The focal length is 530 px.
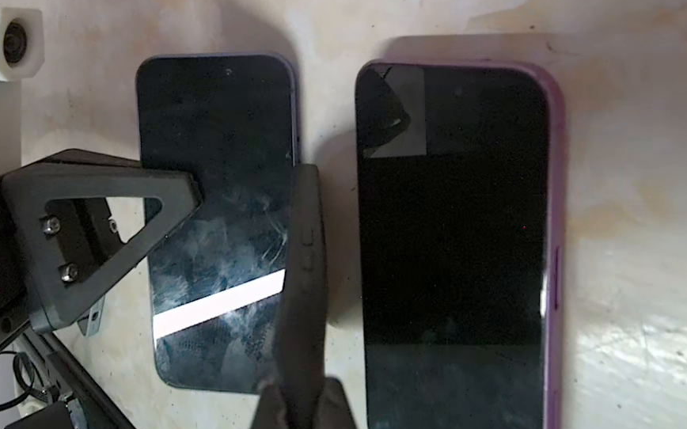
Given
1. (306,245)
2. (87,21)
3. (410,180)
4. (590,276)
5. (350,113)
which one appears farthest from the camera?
(87,21)

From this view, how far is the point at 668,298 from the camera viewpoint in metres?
0.14

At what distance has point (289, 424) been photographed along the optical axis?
87mm

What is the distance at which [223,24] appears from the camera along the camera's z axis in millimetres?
247

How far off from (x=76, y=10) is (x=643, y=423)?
1.342ft

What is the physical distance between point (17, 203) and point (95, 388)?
0.34m

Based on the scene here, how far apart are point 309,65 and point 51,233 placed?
0.13 m

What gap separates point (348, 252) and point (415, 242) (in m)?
0.04

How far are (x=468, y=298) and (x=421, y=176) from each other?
0.123ft

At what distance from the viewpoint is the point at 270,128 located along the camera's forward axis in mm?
219

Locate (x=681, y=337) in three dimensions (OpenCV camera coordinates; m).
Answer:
(0.081, 0.026, 0.145)

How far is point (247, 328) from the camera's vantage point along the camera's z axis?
0.804 feet

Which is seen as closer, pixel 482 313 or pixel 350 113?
pixel 482 313

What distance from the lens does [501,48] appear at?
0.15 m

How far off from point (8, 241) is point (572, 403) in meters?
0.21

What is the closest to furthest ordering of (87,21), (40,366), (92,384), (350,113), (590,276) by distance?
(590,276), (350,113), (87,21), (92,384), (40,366)

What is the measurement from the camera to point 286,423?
0.287 ft

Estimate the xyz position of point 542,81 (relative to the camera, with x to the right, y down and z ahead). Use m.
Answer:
(0.051, -0.033, 0.139)

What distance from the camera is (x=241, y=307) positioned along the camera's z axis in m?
0.24

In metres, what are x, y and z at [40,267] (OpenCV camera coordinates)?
(-0.130, 0.020, 0.226)

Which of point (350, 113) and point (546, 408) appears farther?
point (350, 113)

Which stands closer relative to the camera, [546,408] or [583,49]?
[583,49]

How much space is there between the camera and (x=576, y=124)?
0.15 m
